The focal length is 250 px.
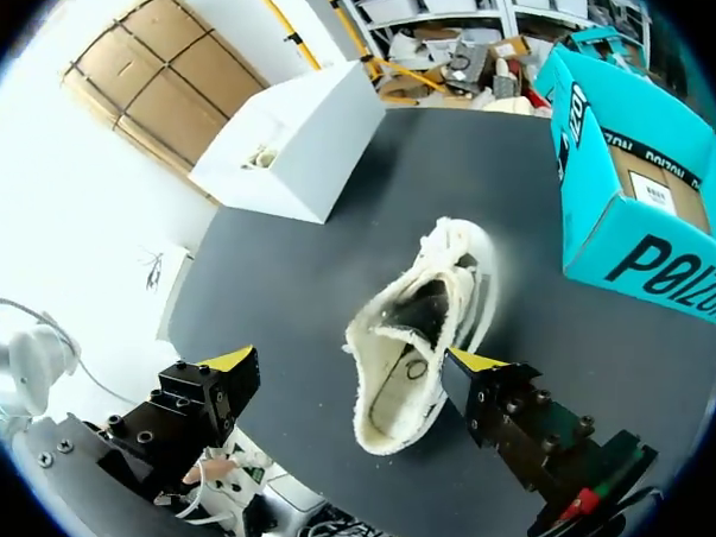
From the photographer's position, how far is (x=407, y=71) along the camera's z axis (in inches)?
57.09

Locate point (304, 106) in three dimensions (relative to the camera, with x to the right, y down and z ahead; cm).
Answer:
(-13.4, -41.3, 53.3)

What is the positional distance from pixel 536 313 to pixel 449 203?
7.26 inches

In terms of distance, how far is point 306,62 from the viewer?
1428mm

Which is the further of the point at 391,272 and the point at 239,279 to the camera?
the point at 239,279

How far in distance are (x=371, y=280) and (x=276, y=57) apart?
1859 mm

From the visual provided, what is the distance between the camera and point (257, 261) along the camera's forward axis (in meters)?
0.448

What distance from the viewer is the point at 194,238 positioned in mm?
1249

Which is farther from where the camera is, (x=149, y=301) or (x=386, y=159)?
(x=149, y=301)

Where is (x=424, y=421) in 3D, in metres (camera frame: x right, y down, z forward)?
(0.061, 0.138, 0.192)

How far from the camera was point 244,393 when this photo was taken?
87 mm

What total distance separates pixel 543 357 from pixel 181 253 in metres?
1.295

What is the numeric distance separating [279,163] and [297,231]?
0.148 m

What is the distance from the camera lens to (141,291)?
1030 mm

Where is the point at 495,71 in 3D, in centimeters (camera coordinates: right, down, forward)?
(92.3, -128.6, 107.9)

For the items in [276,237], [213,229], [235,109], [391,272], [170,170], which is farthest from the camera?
[235,109]

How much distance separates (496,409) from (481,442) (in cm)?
1.8

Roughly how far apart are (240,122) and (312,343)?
60.4 centimetres

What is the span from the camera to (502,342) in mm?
231

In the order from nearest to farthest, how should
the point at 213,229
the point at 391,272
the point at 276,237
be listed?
the point at 391,272 < the point at 276,237 < the point at 213,229

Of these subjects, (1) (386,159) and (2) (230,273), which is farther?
(2) (230,273)

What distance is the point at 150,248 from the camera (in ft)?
3.401

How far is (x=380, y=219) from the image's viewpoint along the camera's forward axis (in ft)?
1.186
